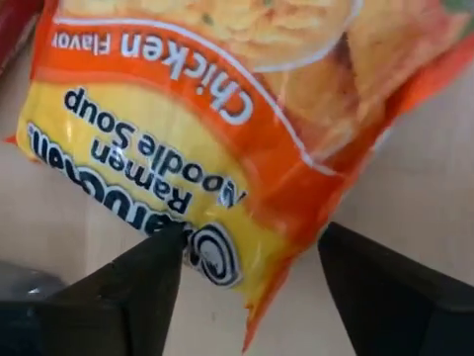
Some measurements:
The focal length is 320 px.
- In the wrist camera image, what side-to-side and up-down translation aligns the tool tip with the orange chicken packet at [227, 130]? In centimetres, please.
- left: 0.8 centimeters; up: 3.8 centimeters
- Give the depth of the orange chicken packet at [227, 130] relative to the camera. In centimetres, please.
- 8.7 centimeters
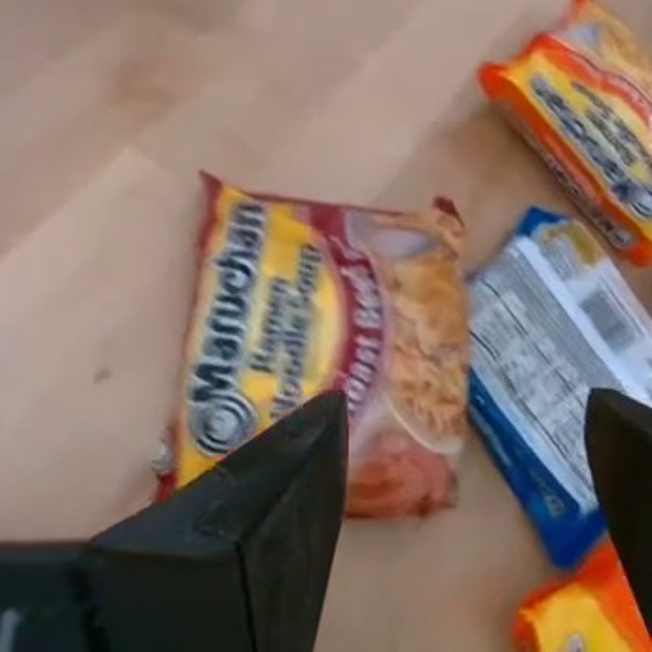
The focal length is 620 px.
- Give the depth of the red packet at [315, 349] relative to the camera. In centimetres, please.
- 21.4 centimeters
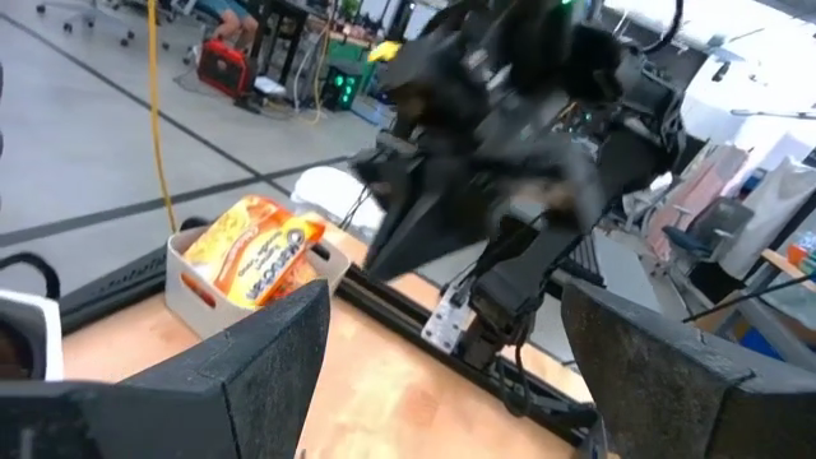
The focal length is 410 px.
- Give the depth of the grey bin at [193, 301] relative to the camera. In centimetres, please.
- 42.9 centimeters
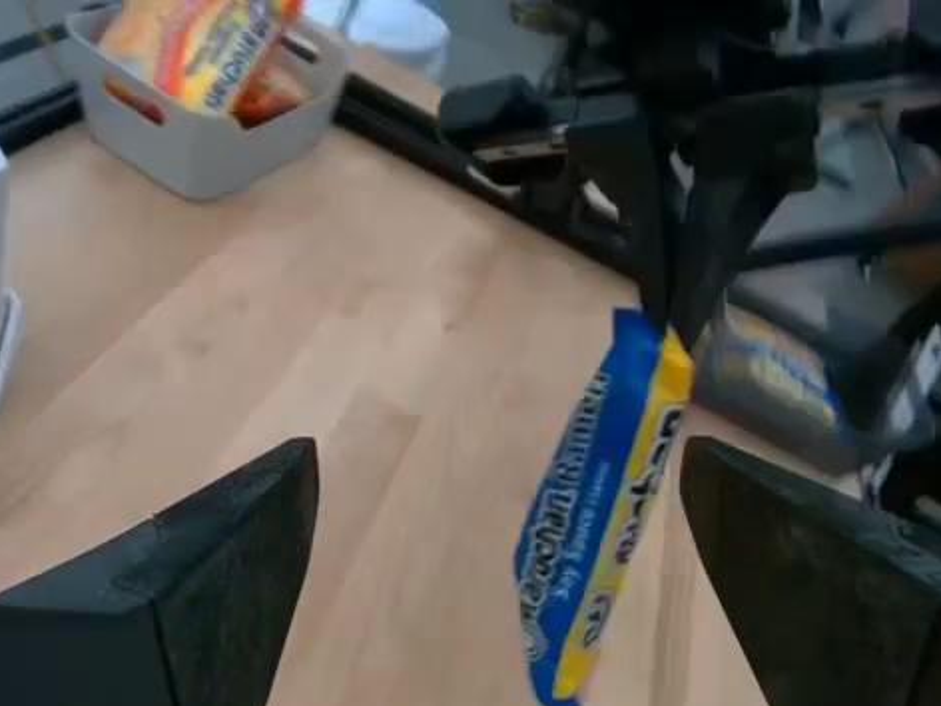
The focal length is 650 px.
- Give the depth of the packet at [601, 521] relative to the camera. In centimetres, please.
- 20.5 centimeters
